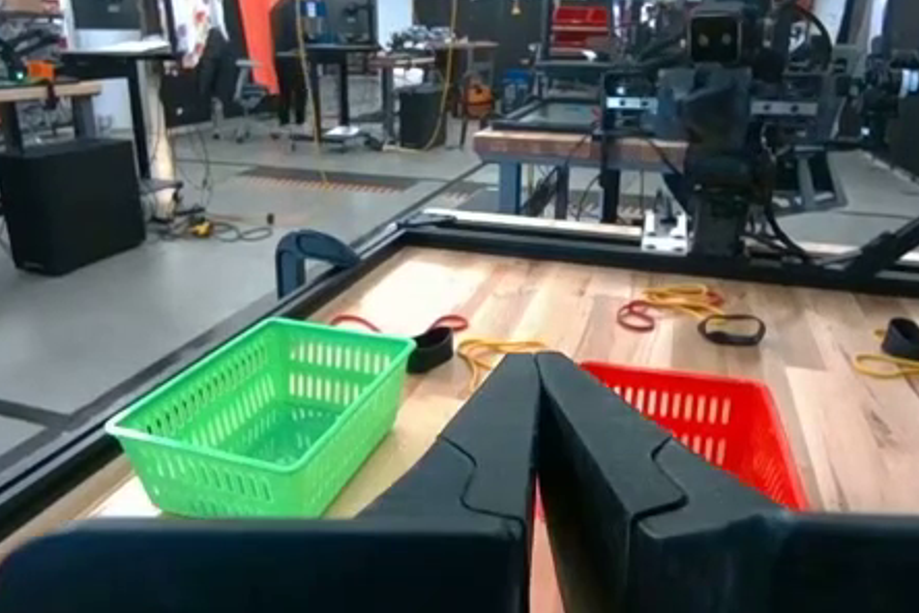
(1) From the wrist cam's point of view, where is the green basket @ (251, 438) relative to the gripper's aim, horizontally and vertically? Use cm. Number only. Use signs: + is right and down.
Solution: (-15.6, 19.2)
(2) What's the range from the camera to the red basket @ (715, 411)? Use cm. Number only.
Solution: 39.6
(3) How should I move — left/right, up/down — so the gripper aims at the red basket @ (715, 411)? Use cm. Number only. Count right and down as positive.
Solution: (12.9, 15.9)
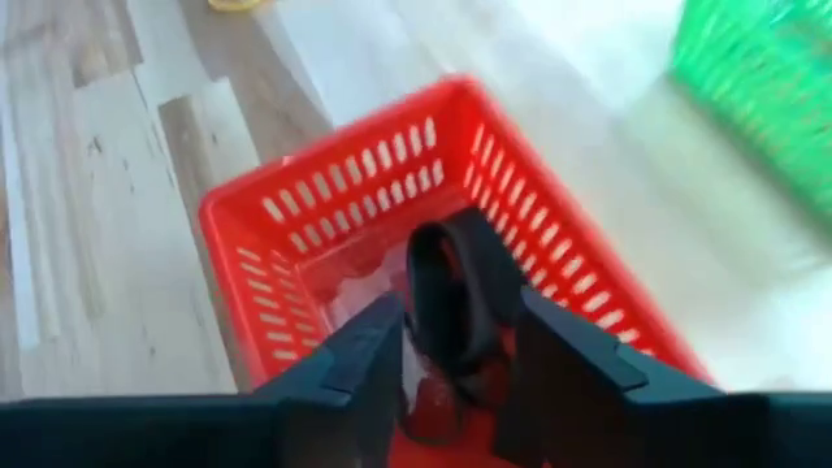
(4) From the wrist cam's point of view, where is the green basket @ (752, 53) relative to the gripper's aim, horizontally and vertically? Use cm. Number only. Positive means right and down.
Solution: (12.6, -6.5)
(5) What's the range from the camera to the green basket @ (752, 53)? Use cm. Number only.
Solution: 17.4
